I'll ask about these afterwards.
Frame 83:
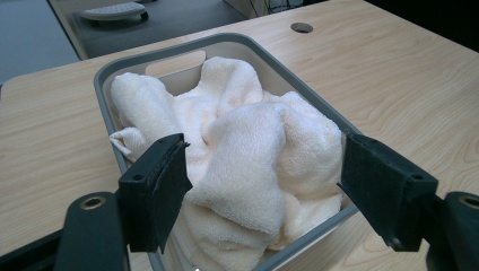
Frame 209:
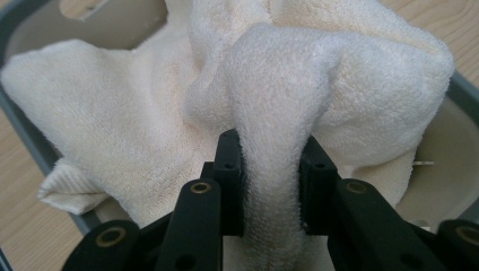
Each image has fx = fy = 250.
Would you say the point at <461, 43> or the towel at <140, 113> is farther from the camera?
the point at <461, 43>
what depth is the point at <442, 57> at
8.7 centimetres
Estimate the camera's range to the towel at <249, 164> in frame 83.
17.9 centimetres
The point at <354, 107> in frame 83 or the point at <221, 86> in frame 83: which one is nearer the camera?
the point at <221, 86> in frame 83
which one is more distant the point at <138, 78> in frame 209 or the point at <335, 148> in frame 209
the point at <138, 78> in frame 209
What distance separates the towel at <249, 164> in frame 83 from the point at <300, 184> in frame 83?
8.0 centimetres
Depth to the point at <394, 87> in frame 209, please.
8.5 centimetres
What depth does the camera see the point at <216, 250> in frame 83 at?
19.4 centimetres
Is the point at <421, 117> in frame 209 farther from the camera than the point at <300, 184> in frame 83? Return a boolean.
false
